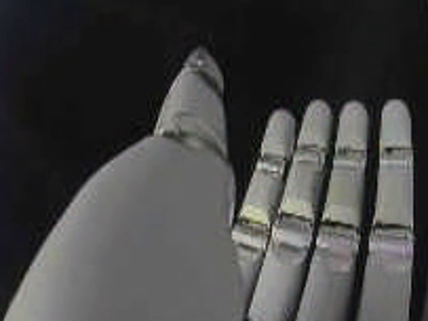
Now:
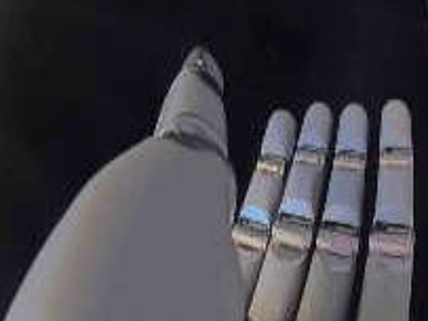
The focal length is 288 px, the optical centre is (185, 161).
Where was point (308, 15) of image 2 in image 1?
[313, 5]
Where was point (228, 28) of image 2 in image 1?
[233, 15]
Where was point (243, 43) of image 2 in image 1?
[248, 30]
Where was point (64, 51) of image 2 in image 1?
[70, 34]
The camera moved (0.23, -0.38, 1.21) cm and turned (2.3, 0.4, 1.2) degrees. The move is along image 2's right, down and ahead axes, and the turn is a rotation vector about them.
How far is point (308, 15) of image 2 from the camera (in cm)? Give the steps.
In image 1: (313, 5)
Lens distortion: too large to triangulate
Estimated depth ≈ 59.9 cm
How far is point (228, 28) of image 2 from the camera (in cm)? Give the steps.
In image 1: (233, 15)
Lens distortion: too large to triangulate
Estimated depth ≈ 66.0 cm
